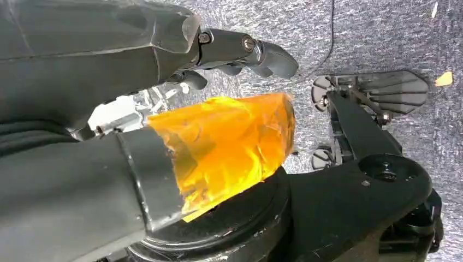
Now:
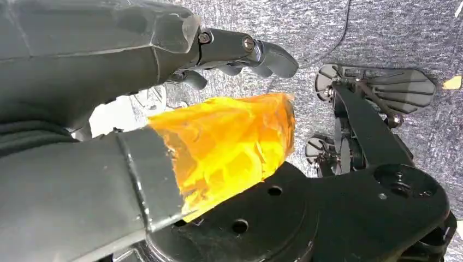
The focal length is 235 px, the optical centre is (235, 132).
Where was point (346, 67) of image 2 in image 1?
[338, 76]
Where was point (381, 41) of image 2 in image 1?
[367, 48]
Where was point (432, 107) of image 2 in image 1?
[429, 105]
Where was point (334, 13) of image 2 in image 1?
[320, 29]
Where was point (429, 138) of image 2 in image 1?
[434, 137]
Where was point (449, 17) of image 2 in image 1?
[427, 18]
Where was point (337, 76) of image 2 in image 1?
[331, 85]
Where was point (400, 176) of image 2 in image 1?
[386, 166]
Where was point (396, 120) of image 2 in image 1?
[385, 117]
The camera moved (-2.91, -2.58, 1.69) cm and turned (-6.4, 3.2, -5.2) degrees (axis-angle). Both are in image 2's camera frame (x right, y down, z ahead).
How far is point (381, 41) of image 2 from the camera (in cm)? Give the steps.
In image 1: (367, 48)
Lens distortion: small
Corrected for the turn = (367, 48) rotated by (6.4, -3.2, 5.2) degrees = (364, 32)
Disparity in x = 364 − 381 = -17 px
Pixels from centre = 364 − 235 = 129 px
Depth = (focal length × move right − pixels from centre × move ahead) / disparity = (235 × (-2.91) − 129 × 1.69) / (-17) = (-683.85 − 218.01) / (-17) = -901.86 / (-17) = 53.1 cm
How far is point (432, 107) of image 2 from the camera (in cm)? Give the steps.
In image 1: (429, 105)
Lens distortion: small
Corrected for the turn = (429, 105) rotated by (6.4, -3.2, 5.2) degrees = (413, 97)
Disparity in x = 413 − 432 = -19 px
Pixels from centre = 413 − 235 = 178 px
Depth = (focal length × move right − pixels from centre × move ahead) / disparity = (235 × (-2.91) − 178 × 1.69) / (-19) = (-683.85 − 300.82) / (-19) = -984.67 / (-19) = 51.8 cm
